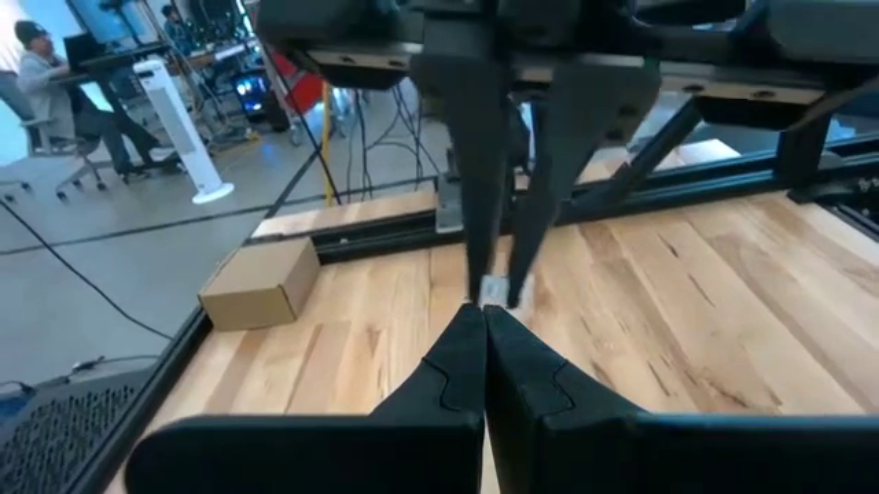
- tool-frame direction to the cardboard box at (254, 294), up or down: down
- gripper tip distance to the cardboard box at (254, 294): 44.5 centimeters
